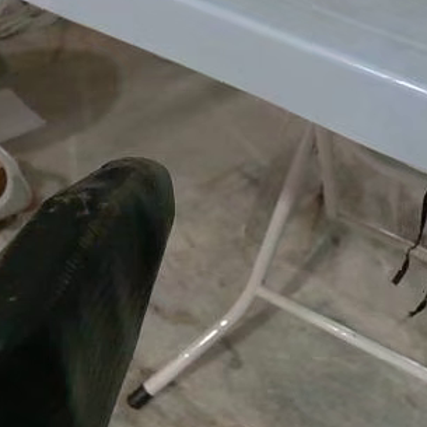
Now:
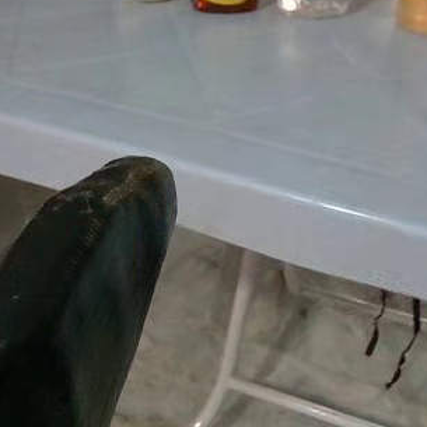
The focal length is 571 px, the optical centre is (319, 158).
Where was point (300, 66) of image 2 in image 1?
out of view
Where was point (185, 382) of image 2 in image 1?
[214, 286]
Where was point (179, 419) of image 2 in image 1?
[205, 317]
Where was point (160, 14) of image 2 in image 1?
out of view
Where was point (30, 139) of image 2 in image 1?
out of view
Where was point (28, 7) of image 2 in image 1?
out of view
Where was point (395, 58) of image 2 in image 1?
out of view
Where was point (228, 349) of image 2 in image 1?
[261, 258]
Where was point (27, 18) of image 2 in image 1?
out of view
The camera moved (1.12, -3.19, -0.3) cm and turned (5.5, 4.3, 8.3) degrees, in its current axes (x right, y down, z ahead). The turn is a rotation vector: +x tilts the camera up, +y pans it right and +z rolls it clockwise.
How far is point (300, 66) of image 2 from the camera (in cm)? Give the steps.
Match in image 1: out of view, so can't triangulate
Depth ≈ 37.2 cm
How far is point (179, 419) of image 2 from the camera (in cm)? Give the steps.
Match in image 1: (205, 317)
Lens distortion: small
Corrected for the turn = (205, 317) rotated by (-5.5, -4.3, -8.3) degrees = (185, 400)
Disparity in y = 400 − 419 = -19 px
Pixels from centre = 400 − 158 = 242 px
Depth = (focal length × move down − pixels from centre × move ahead) ÷ disparity = (571 × (-3.19) − 242 × (-0.3)) ÷ (-19) = (-1821.49 − (-72.6)) ÷ (-19) = -1748.89 ÷ (-19) = 92.0 cm
